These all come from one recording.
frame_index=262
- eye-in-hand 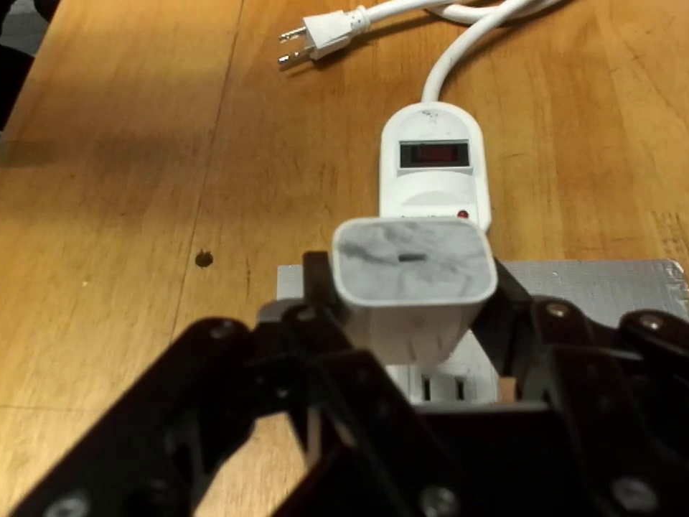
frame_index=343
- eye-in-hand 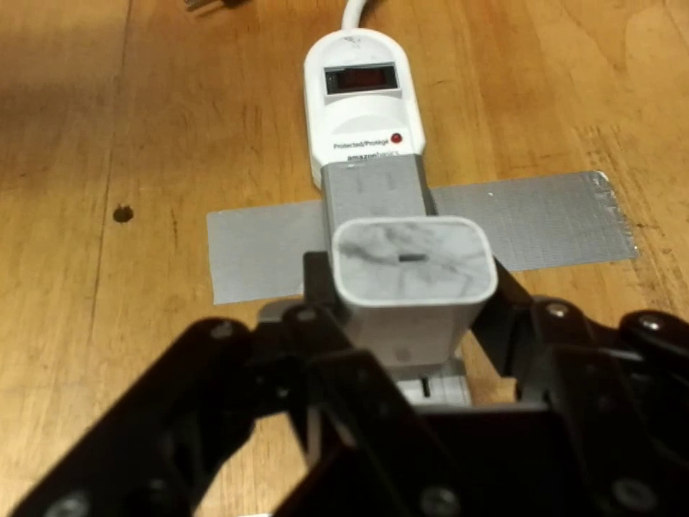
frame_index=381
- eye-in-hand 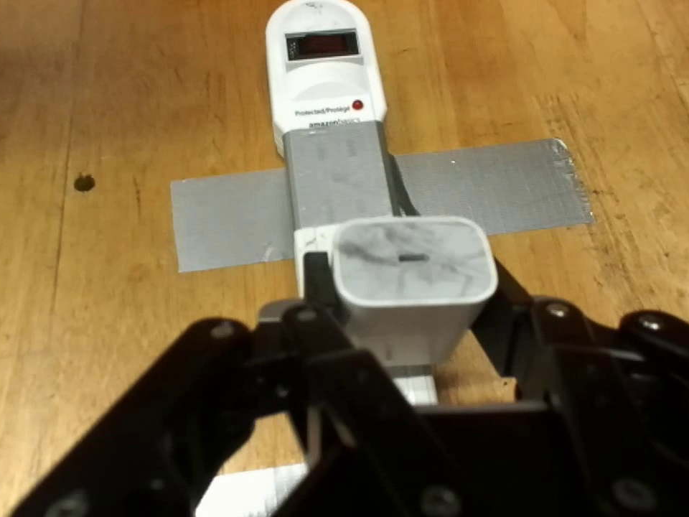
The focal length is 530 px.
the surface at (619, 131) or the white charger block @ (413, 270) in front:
The white charger block @ (413, 270).
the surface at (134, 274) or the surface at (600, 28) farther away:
The surface at (600, 28).
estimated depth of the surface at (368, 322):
0.142m.
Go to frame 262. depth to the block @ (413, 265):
0.142m.
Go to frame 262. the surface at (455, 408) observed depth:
0.096m.
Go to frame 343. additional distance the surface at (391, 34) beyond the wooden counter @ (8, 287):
0.066m.
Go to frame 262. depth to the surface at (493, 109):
0.304m.
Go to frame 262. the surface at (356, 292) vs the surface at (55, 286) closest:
The surface at (356, 292).
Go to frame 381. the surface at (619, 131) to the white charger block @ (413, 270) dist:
0.182m.
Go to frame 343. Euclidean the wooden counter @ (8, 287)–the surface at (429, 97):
0.223m.
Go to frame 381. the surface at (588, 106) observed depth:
0.270m.
